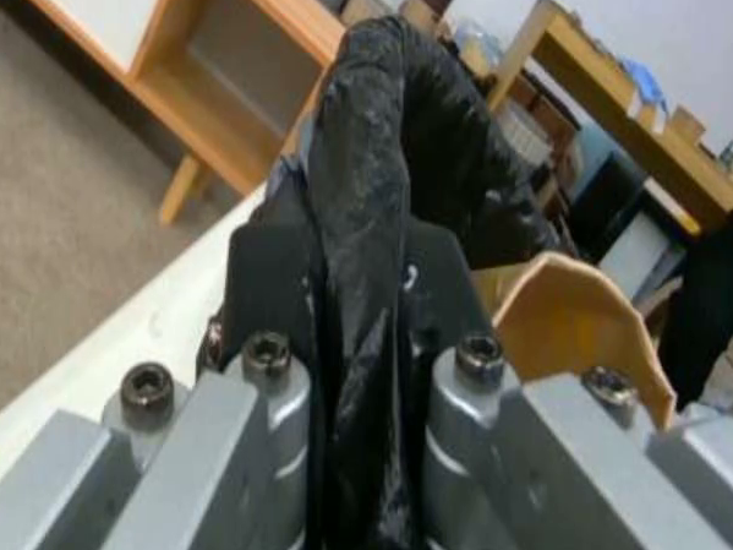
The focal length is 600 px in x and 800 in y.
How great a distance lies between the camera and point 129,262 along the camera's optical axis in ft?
3.211

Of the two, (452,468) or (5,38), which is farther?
(5,38)

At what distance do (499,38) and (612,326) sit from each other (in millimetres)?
3957

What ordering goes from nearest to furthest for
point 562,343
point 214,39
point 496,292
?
1. point 496,292
2. point 562,343
3. point 214,39

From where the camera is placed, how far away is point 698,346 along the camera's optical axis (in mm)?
2062

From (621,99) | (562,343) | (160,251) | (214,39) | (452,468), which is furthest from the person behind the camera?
(621,99)

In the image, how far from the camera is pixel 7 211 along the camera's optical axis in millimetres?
848

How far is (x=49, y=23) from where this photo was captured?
1.244 m

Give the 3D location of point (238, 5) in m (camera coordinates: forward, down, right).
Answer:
(1.241, -0.438, -0.276)

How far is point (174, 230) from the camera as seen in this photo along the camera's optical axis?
112.6cm

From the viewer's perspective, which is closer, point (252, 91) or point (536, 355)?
point (536, 355)

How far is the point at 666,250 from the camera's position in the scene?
10.521 feet

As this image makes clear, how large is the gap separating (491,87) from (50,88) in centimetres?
251.3

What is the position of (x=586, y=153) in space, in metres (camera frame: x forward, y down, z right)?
(3.945, -0.582, 1.364)

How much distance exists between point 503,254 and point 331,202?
13.6cm

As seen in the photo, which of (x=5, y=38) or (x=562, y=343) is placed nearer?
(x=562, y=343)

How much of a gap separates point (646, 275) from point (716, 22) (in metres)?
1.403

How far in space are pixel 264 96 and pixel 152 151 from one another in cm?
26.6

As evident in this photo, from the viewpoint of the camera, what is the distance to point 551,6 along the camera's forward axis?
120.49 inches

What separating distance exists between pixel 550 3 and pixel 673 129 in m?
0.794

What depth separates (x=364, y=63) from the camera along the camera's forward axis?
130mm

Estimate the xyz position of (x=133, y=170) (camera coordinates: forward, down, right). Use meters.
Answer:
(1.146, -0.157, -0.468)

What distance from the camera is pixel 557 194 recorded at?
386.5 centimetres
